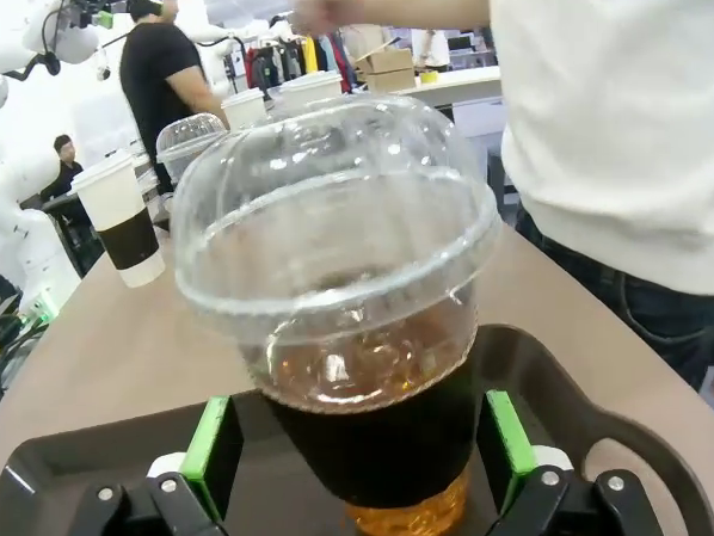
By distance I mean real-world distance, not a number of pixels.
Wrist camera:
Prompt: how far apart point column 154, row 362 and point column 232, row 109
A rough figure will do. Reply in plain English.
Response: My estimate is 60 centimetres.

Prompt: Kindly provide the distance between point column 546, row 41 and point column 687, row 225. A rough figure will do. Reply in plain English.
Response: Around 21 centimetres, point to point.

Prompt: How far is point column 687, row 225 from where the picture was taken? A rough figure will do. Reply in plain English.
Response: It's 28 centimetres away.

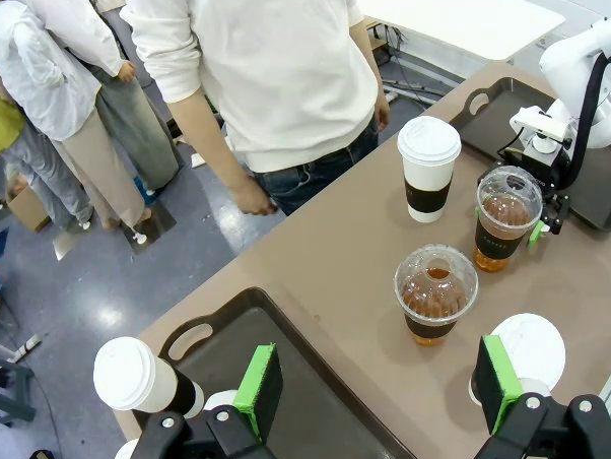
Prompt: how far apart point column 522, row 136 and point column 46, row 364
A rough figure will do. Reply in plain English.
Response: My estimate is 229 centimetres.

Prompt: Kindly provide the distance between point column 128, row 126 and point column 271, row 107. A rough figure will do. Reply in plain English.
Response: Around 143 centimetres, point to point.

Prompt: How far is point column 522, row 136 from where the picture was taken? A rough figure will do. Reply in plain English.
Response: It's 48 centimetres away.

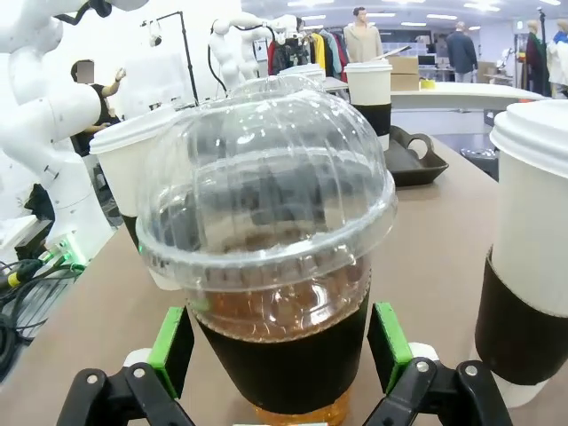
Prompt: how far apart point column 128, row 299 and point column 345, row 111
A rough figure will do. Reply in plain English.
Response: My estimate is 30 centimetres.

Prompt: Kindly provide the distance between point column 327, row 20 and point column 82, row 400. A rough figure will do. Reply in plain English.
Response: Around 562 centimetres, point to point.

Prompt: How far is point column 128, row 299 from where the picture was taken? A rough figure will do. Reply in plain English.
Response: It's 30 centimetres away.

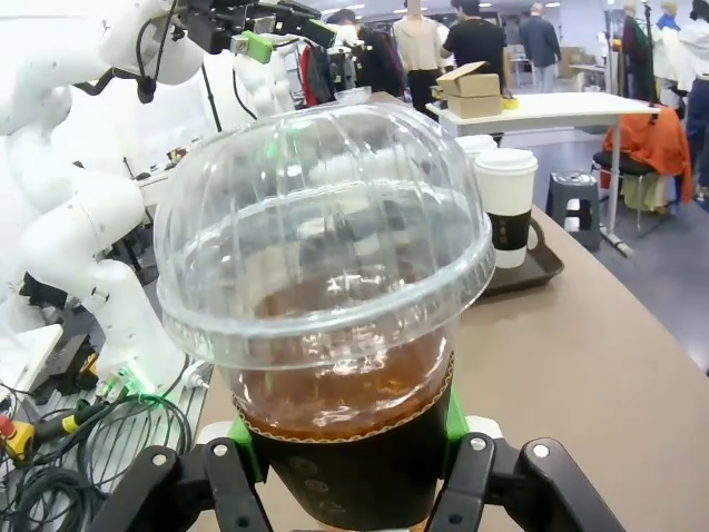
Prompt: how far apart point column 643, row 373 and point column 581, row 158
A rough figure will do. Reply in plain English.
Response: My estimate is 386 centimetres.

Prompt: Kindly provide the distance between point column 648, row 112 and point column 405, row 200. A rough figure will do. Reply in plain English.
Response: Around 216 centimetres, point to point.

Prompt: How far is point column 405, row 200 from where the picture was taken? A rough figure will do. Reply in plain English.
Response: It's 8 centimetres away.

